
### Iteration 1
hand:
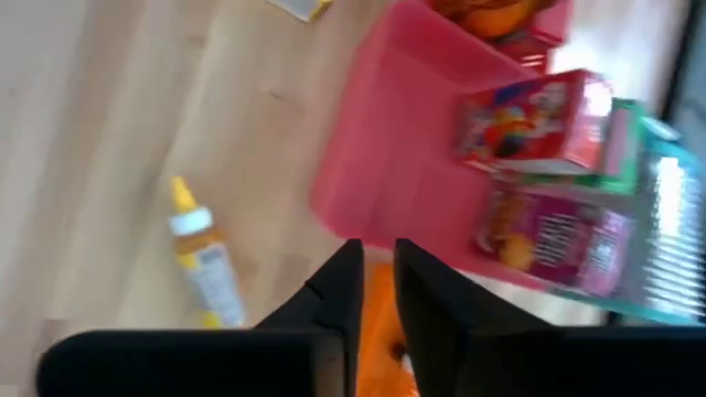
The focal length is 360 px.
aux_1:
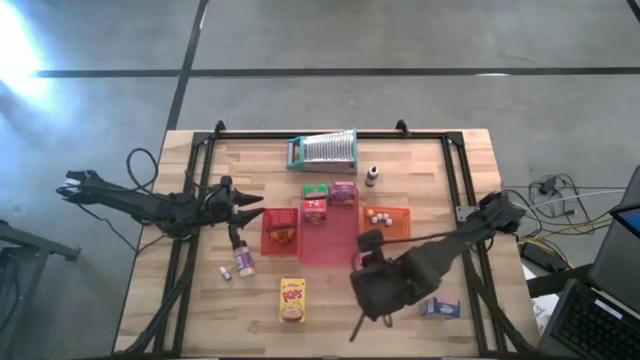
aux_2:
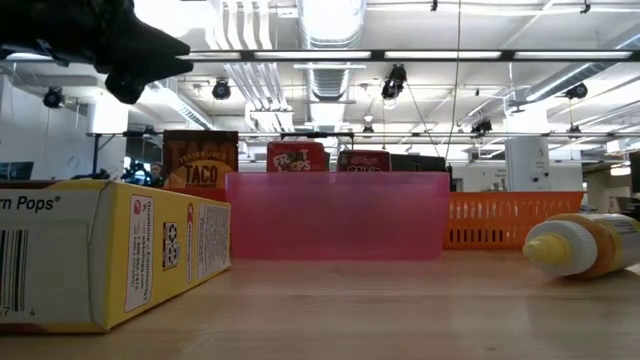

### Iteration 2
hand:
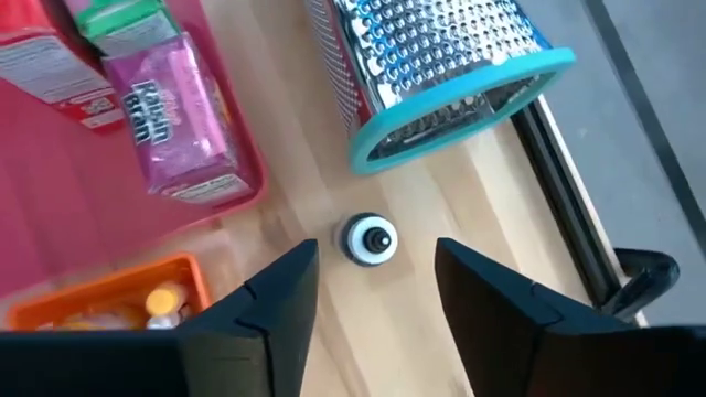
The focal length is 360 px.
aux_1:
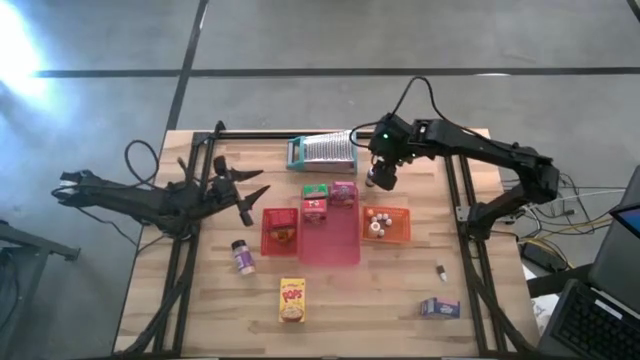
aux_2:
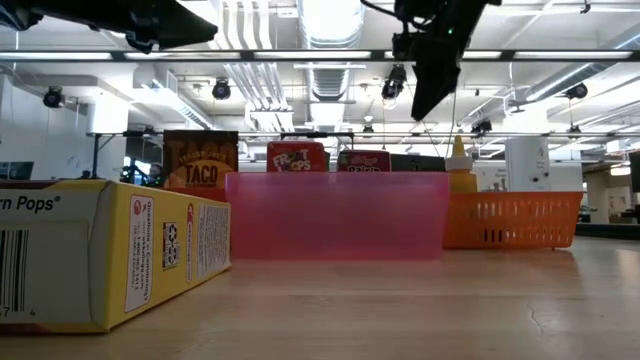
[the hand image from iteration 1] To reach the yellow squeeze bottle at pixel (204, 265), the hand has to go left.
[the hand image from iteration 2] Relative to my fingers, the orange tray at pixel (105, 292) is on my left.
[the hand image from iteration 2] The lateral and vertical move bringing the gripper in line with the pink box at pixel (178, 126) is 4 inches left and 1 inch up.
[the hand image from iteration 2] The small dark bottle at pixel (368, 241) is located 4 inches from the end effector's fingertips.
